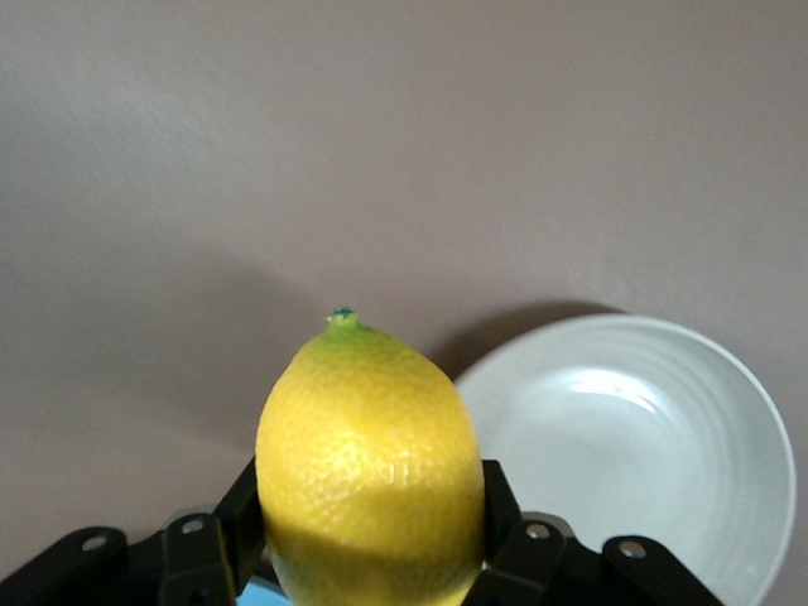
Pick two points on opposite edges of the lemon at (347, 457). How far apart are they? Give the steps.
Physical span ≈ 5.9 cm
Endpoints: (256, 457), (479, 457)
Apparent span = 479 - 256 = 223 px
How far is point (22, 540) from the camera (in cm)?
23.2
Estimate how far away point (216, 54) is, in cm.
20.7
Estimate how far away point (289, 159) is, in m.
0.22
